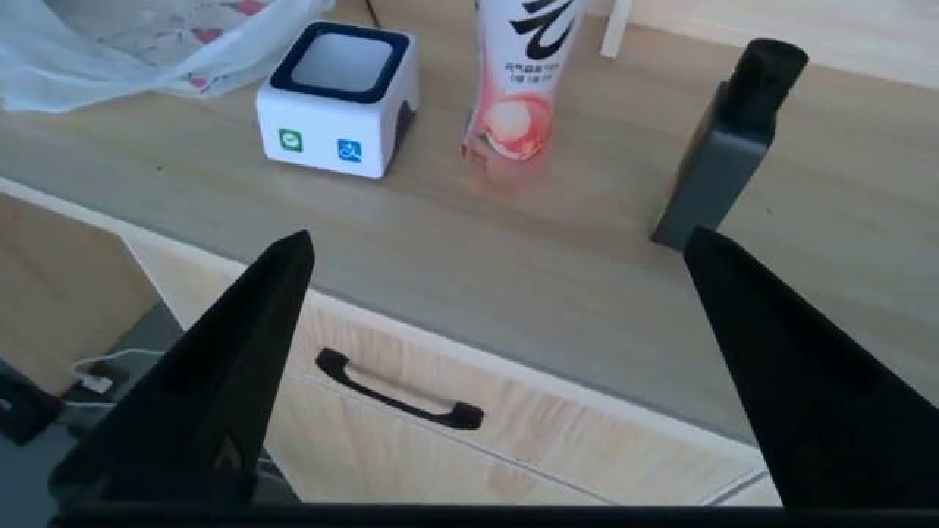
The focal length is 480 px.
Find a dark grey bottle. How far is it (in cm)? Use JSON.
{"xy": [728, 144], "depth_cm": 26.9}
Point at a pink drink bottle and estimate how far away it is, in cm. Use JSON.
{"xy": [524, 81], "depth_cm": 29.5}
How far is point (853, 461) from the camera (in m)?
0.07
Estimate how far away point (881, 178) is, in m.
0.42
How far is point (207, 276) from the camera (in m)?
0.34
